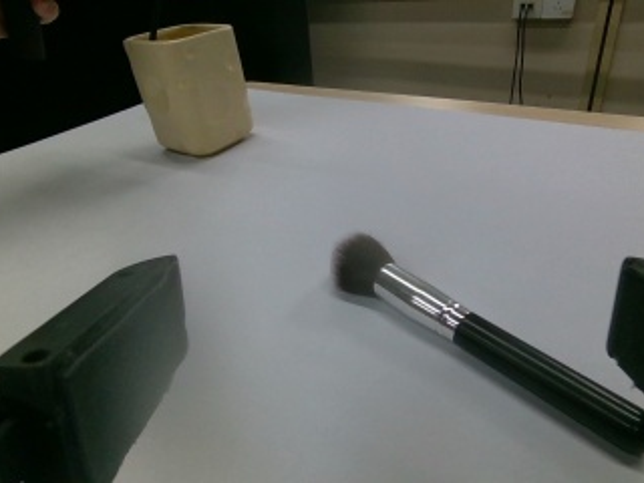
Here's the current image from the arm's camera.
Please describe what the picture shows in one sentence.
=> A makeup brush with a dark handle lies on a white tabletop between two dark gripper fingers, with a cream-coloured cup standing farther back.
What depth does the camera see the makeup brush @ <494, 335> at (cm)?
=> 18.4
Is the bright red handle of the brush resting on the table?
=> The handle is black, not red.
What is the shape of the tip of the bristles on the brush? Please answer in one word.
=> Rounded
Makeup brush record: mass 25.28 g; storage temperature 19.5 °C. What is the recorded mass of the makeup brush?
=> The recorded mass of the makeup brush is 25.28 g.
